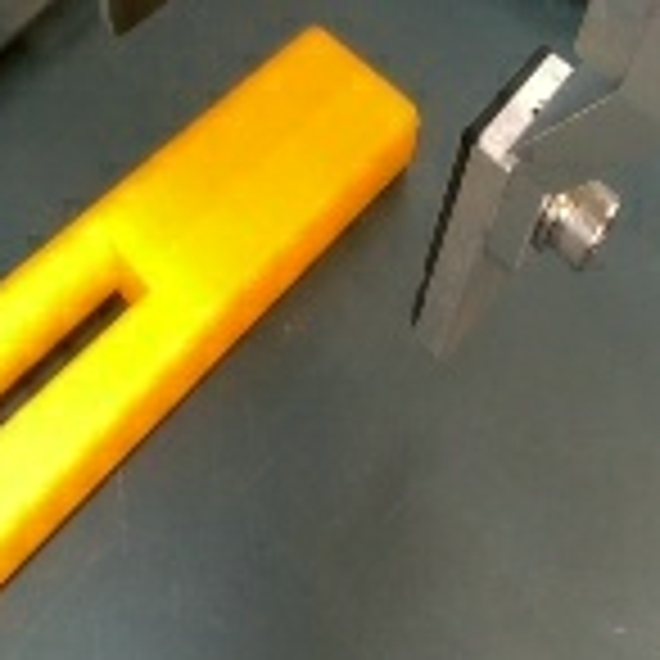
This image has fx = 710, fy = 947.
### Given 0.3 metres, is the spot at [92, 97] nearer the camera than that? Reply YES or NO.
YES

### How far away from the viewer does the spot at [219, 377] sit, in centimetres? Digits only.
16

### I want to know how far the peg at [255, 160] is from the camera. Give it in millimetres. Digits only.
164

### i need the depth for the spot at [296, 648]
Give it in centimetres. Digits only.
13

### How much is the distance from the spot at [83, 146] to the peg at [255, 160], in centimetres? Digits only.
5

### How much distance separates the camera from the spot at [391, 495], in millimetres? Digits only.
149

